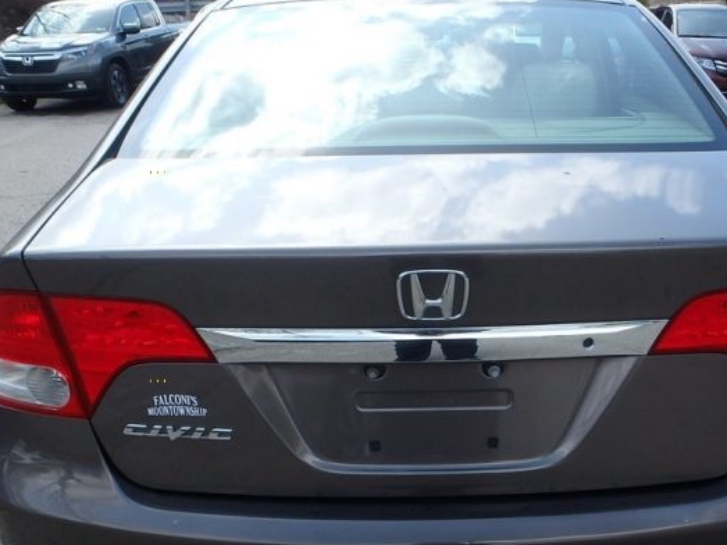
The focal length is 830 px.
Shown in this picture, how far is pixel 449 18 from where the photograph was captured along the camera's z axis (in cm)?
256

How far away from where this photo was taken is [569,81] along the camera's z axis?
2.39m

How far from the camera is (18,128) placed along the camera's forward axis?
12.5m

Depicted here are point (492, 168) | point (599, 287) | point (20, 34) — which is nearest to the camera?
point (599, 287)

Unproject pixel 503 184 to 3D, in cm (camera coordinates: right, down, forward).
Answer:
(30, -19, 174)

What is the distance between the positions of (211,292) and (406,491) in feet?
1.71

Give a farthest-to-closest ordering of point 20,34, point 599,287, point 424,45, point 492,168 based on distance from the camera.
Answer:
point 20,34 → point 424,45 → point 492,168 → point 599,287

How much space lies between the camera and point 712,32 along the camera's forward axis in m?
13.6

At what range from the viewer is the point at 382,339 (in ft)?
4.88

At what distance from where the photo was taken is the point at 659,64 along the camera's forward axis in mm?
2438

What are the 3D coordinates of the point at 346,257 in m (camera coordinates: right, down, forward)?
(-0.03, -0.03, 1.49)

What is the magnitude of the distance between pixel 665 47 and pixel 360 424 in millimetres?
1655

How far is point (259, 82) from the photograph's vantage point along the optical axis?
2.33 metres

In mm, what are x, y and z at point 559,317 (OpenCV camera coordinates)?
(353, 81, 1476)

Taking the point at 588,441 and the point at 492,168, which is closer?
the point at 588,441

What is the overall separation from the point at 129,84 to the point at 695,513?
587 inches

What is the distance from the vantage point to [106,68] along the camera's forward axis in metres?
14.0

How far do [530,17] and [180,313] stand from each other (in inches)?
63.0

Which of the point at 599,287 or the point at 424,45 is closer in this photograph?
the point at 599,287

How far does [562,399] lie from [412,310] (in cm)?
33

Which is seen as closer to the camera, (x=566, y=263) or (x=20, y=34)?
(x=566, y=263)

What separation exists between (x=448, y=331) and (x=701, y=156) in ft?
2.86

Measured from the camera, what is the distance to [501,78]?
7.69 feet
